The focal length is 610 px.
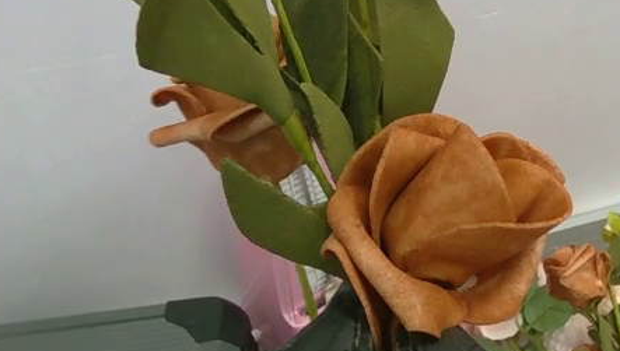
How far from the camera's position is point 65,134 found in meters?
0.44

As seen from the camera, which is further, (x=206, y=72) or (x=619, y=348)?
(x=619, y=348)

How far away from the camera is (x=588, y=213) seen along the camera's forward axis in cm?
57.6

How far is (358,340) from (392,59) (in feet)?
0.16

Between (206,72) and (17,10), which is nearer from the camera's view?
(206,72)

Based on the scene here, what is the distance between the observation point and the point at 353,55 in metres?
0.11

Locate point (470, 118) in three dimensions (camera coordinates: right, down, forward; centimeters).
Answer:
(13.7, -4.9, 50.1)

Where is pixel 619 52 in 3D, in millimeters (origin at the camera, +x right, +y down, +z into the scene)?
(267, -107, 494)

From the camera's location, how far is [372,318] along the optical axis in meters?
0.10

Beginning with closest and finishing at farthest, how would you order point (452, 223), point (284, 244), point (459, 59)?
1. point (452, 223)
2. point (284, 244)
3. point (459, 59)

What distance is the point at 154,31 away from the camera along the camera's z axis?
0.311 feet

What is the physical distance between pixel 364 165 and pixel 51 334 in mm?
373

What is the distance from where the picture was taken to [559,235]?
1.797 ft

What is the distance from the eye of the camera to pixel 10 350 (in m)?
0.41

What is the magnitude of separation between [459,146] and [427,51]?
0.86 inches

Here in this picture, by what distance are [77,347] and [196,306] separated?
0.250 feet

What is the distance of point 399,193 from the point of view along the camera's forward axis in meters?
0.10

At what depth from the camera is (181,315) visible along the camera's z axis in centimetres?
40.7

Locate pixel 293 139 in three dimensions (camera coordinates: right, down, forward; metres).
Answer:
(-0.002, -0.006, 0.111)

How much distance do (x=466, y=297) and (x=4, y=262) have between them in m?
0.47

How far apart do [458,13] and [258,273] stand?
25.0cm

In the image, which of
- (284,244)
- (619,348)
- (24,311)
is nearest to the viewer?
(284,244)

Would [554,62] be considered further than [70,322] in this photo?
Yes
